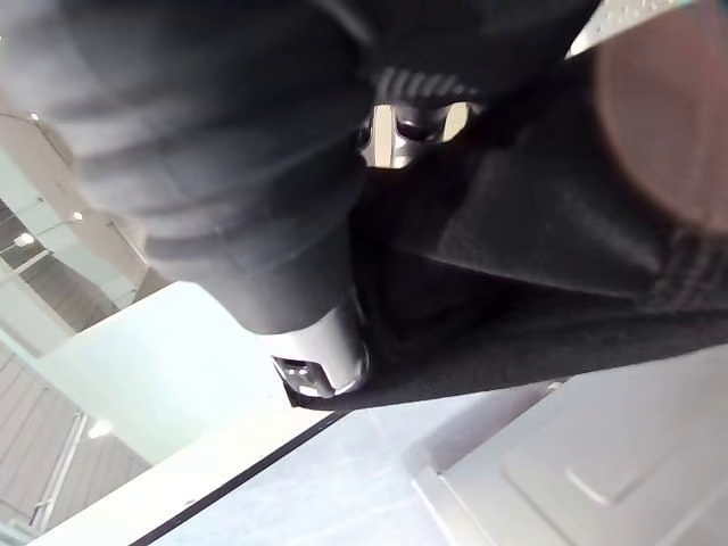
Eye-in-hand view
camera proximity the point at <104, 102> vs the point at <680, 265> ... The point at <104, 102>.
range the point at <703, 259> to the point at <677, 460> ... 0.35 m.
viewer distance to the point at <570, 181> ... 0.07 m.
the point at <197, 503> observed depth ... 0.34 m.
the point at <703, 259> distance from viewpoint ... 0.06 m.
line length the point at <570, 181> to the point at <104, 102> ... 0.07 m.
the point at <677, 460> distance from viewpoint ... 0.29 m.
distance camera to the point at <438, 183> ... 0.08 m.
